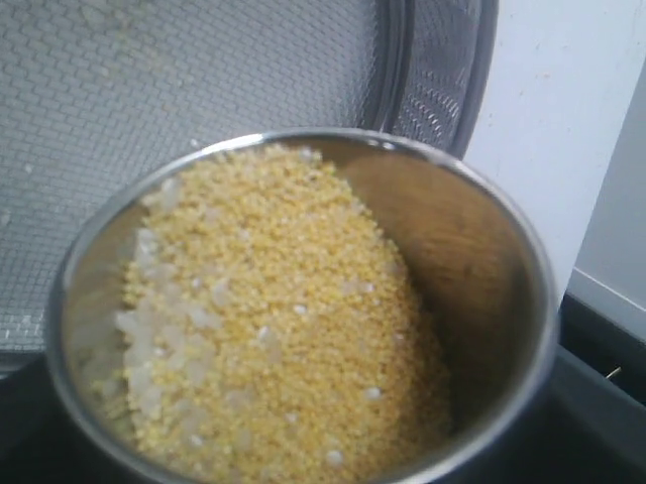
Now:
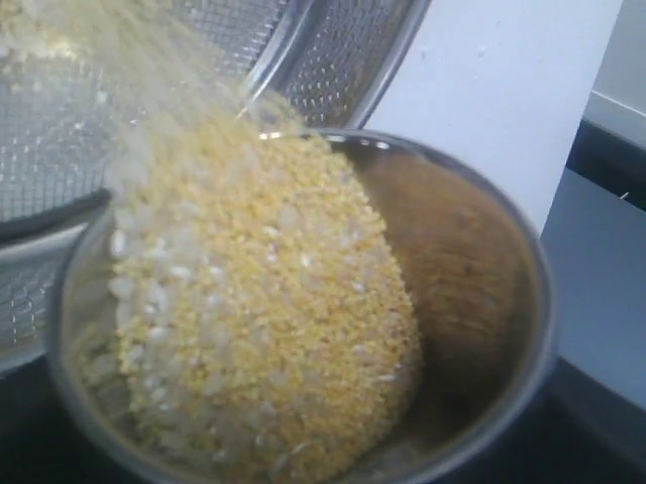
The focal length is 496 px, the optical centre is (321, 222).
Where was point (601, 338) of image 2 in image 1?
out of view
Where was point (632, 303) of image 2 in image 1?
out of view
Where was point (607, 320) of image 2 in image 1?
out of view
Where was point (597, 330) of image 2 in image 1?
out of view
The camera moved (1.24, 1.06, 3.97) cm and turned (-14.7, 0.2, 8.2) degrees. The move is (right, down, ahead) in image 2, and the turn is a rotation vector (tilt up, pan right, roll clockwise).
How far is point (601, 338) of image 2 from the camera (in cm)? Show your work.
Same point in image 1: out of view, so can't triangulate
Estimated depth ≈ 62.1 cm
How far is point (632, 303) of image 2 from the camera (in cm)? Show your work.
Same point in image 1: out of view, so can't triangulate
Estimated depth ≈ 63.9 cm
